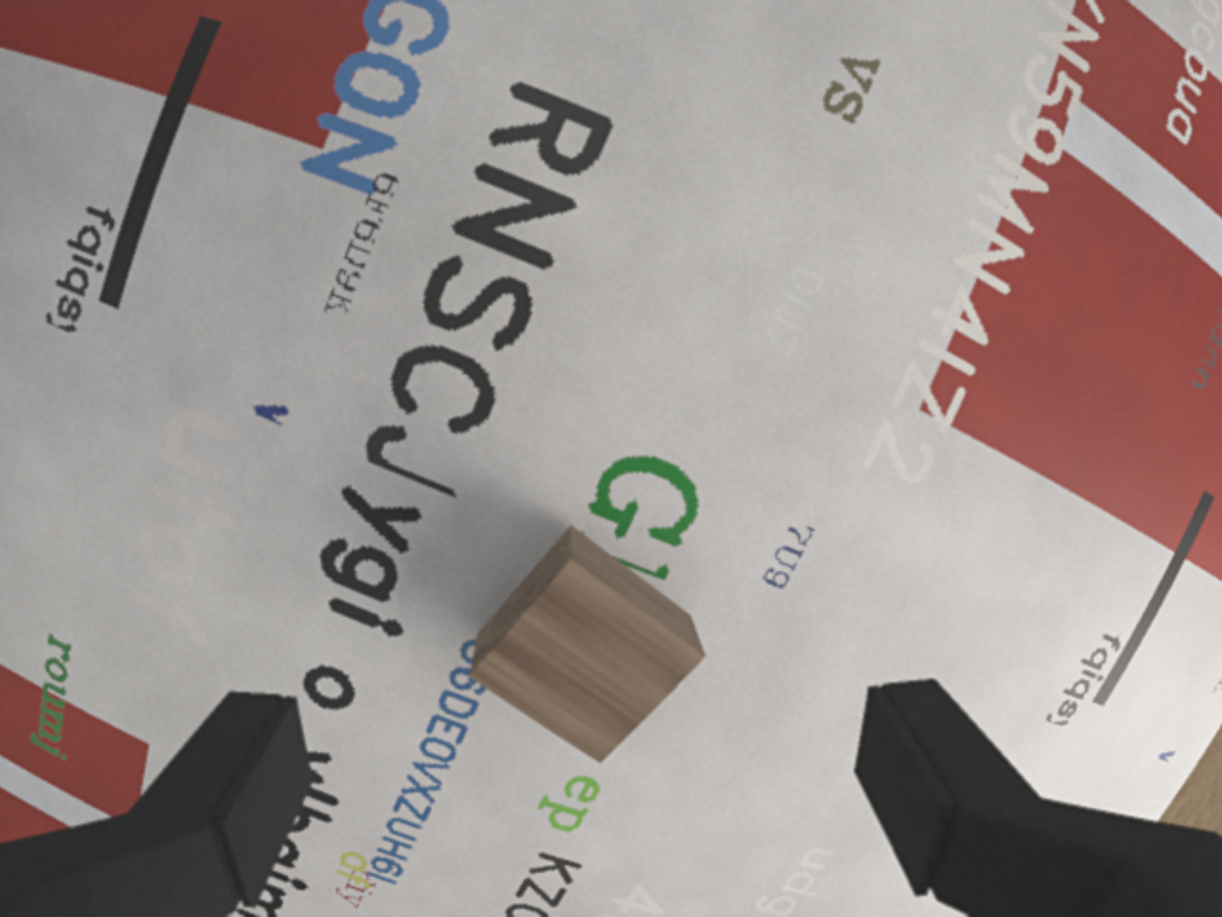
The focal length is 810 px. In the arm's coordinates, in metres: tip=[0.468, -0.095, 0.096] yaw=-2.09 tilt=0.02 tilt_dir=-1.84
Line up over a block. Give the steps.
Block: pixel (585, 646)
Going straight down, the gripper lands at: (576, 625)
Gap right in the picture ~ 0.001 m
Gap up in the picture ~ -0.004 m
Picture right, in the arm's axes = (cos(yaw), sin(yaw)) = (cos(-2.09), sin(-2.09)) = (-0.496, -0.868)
Picture up, in the arm's axes = (-sin(yaw), cos(yaw)) = (0.868, -0.496)
Move = gap right * picture right + gap up * picture up = 0.001 * (-0.496, -0.868) + (-0.004) * (0.868, -0.496) = (-0.004, 0.001) m
Target = tip + move = (0.468, -0.095) + (-0.004, 0.001) = (0.464, -0.094) m
Length of the move = sqrt((-0.004)**2 + 0.001**2) = 0.004 m
Already lined up (within 0.02 m)? 0.004 < 0.02, so yes
